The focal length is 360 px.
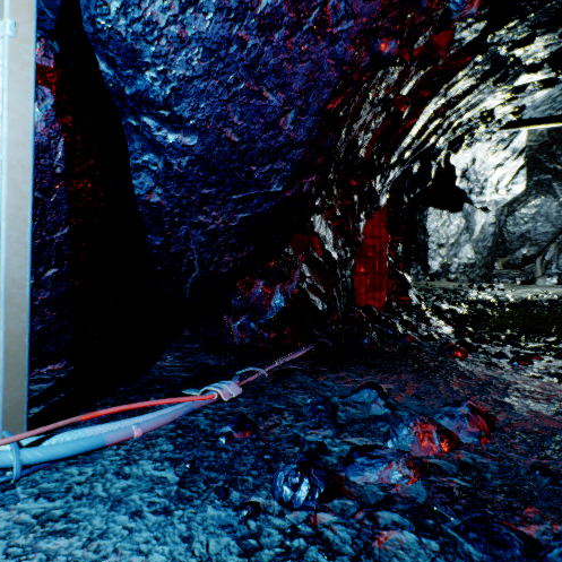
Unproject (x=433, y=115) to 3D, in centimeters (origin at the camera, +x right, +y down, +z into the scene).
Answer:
(188, -203, 433)

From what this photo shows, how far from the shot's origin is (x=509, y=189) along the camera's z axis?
417 inches

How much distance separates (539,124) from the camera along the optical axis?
779cm

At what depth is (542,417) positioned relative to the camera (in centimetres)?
212

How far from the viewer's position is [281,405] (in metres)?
2.35

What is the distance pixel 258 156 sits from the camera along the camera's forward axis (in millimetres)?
2652

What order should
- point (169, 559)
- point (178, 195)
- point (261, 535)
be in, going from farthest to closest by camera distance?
point (178, 195) > point (261, 535) > point (169, 559)

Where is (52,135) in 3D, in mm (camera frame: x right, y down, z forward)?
(-1444, -928, 2310)

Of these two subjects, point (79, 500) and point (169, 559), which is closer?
point (169, 559)

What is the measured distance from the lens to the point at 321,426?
6.67ft

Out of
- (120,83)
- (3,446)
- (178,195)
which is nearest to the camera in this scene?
(3,446)

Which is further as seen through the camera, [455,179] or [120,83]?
[455,179]

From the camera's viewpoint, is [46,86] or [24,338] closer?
[24,338]

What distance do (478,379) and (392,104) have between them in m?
2.46

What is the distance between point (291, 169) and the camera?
2.75 meters

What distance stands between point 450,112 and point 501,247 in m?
12.3

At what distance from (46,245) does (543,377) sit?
390 cm

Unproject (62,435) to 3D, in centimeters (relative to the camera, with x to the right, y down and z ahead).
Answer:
(-105, 75, 181)

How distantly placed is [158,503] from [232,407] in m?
0.94

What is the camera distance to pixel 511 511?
1325 millimetres

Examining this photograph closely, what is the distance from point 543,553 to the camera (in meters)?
1.09

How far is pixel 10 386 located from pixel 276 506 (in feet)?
4.41

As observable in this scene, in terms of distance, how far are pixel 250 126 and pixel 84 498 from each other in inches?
87.6
